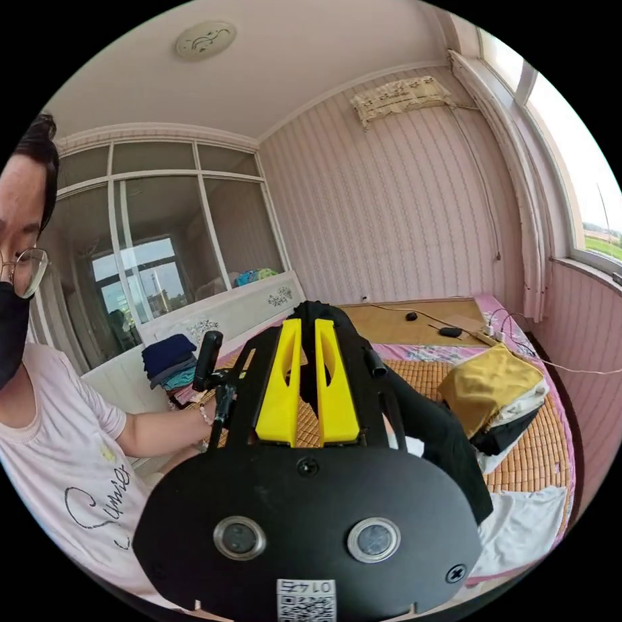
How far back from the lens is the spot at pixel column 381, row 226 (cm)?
173.0 cm
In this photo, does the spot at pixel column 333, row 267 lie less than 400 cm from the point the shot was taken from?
yep
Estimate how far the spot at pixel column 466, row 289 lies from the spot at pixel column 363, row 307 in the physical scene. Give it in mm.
1075 mm
